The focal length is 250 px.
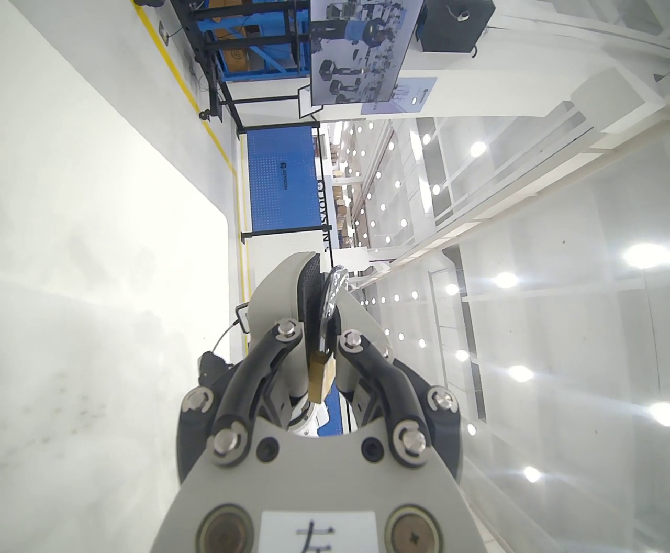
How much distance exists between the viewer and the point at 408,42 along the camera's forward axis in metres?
1.858

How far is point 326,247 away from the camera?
3232 mm

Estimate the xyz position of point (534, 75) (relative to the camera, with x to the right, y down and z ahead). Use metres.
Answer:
(2.437, -2.341, 2.644)

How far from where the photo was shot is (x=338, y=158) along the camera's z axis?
10.397m

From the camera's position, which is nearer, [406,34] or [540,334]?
[406,34]

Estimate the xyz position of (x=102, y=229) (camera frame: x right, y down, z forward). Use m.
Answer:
(-0.251, -0.053, 0.269)

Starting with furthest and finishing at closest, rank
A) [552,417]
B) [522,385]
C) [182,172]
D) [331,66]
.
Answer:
[522,385], [552,417], [331,66], [182,172]

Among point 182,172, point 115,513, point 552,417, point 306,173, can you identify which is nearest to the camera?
point 115,513

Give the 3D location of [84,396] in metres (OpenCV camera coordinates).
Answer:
(-0.240, 0.119, 0.230)

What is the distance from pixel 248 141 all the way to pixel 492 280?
746.1cm

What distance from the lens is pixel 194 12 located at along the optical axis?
1556 millimetres

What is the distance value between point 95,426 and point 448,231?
8.557 meters

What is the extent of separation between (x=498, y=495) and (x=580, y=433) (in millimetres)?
3268

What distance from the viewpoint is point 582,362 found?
5.231m

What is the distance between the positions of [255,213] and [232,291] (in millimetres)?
1089

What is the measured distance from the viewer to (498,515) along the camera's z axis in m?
6.624

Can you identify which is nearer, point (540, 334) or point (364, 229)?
point (540, 334)

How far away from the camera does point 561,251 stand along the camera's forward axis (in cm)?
550.6

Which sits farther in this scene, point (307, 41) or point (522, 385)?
point (522, 385)

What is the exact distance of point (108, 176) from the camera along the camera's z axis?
0.277 meters

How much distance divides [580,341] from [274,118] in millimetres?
7613

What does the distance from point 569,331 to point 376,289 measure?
690.9 centimetres

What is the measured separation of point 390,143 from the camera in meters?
9.402
